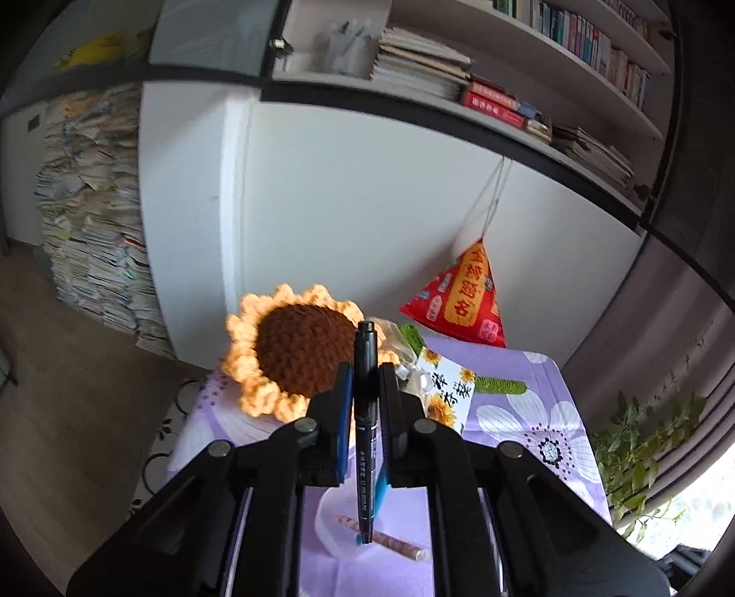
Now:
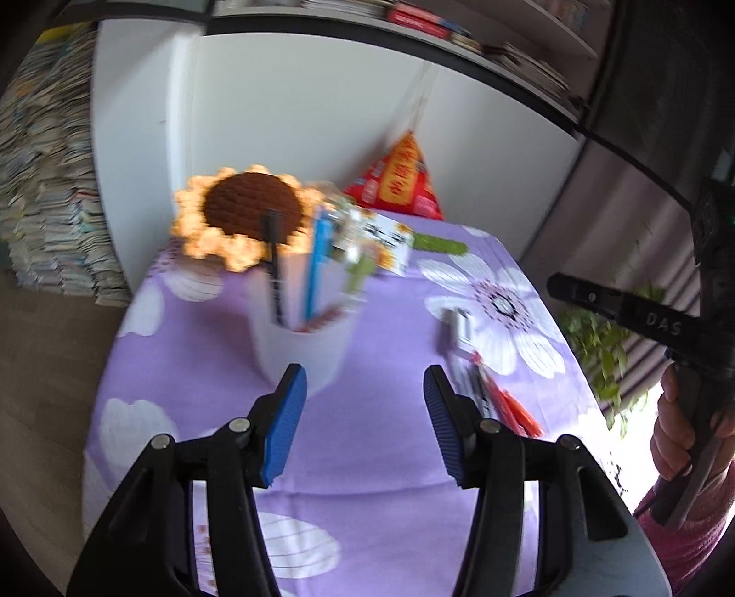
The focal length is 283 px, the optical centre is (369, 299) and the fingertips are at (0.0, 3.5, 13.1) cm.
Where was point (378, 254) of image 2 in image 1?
[441, 413]
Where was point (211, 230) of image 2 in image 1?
[266, 385]
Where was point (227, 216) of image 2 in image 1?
[284, 367]
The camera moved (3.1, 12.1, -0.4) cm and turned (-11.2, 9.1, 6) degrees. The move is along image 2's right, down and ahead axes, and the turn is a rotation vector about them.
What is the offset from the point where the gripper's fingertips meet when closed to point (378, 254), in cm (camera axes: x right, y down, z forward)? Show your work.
Match in image 1: (441, 413)
Lens distortion: too large to triangulate
Depth by eye ≈ 34.4 cm
Right of the camera ≈ 1.2 cm
Down from the camera ≈ -5.6 cm
From the fingertips = (right, down, depth) − fingertips = (1.2, -5.6, 34.4) − (0.0, 3.5, 13.1) = (1.2, -9.1, 21.3) cm
If I closed now, would that point be between the fingertips? no
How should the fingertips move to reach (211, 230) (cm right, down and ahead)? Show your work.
Match in image 1: (266, 385)
Lens distortion: too large to triangulate
Depth by eye ≈ 25.8 cm
Right of the camera ≈ -16.7 cm
Down from the camera ≈ -7.4 cm
From the fingertips = (right, down, depth) − fingertips = (-16.7, -7.4, 25.8) − (0.0, 3.5, 13.1) = (-16.7, -10.9, 12.7) cm
If I closed now, would that point be between the fingertips? no
